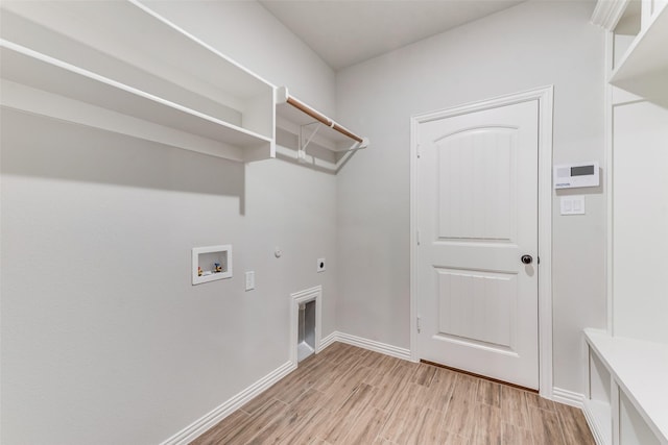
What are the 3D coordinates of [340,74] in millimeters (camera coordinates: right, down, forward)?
(68, -1491, 2650)

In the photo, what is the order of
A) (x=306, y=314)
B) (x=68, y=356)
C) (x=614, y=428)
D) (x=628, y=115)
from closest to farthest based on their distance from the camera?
(x=68, y=356), (x=614, y=428), (x=628, y=115), (x=306, y=314)

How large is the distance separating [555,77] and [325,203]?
1898mm

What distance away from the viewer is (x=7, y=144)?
0.89m

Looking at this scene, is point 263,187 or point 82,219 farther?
point 263,187

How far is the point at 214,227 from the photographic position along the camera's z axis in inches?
61.3

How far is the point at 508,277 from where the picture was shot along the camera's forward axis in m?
1.90

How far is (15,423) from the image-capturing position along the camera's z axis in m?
0.92

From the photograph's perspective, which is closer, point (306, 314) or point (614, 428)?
point (614, 428)

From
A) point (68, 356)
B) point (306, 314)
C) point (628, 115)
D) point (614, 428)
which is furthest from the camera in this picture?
point (306, 314)

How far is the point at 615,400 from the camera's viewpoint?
4.14ft

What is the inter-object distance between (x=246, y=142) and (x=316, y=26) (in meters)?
1.24

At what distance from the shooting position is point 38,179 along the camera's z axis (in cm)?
97

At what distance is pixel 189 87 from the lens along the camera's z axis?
4.58ft

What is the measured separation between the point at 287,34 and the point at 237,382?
101 inches

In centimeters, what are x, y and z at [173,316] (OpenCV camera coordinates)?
(-83, 49, 137)

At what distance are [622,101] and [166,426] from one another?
309 cm

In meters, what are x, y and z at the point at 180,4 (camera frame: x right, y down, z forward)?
(-0.80, -1.13, 1.36)

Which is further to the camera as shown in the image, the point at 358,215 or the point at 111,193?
the point at 358,215

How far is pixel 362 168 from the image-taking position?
2.51 meters

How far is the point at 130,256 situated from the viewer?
1.20 metres

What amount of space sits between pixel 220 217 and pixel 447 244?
1694mm

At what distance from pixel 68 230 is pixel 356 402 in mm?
1804
